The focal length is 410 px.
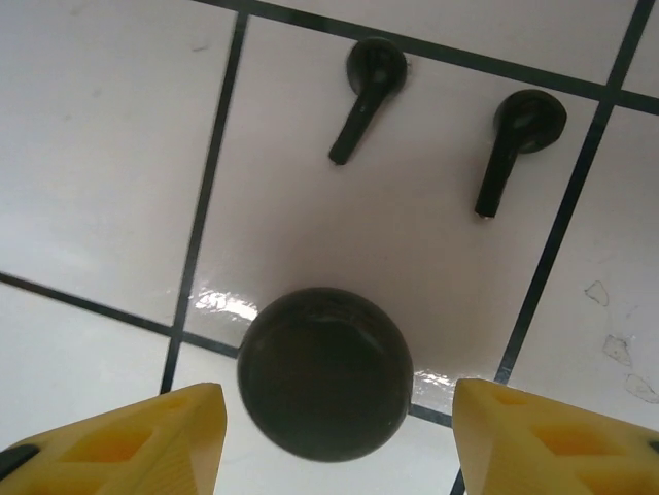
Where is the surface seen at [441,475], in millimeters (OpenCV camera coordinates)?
(35, 71, 127)

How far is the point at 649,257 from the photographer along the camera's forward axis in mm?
109

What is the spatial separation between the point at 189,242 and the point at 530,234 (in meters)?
0.100

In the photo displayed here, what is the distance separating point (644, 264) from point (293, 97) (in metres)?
0.106

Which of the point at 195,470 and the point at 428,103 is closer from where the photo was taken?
the point at 195,470

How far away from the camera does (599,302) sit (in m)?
0.112

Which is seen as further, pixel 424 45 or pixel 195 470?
pixel 424 45

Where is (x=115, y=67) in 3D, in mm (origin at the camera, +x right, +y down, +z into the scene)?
(-63, -54, 119)

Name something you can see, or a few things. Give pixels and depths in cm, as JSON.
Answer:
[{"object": "black case", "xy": [323, 366], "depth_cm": 10.7}]

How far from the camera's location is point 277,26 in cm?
11.1

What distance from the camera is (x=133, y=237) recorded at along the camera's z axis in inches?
5.01

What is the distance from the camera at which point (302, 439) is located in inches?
4.35

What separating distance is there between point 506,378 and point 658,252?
0.175 ft

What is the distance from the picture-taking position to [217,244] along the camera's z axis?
4.88 inches

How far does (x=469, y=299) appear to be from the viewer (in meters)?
0.117

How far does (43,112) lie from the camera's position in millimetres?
124

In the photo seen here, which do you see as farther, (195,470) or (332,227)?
(332,227)

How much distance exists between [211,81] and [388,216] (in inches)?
2.51
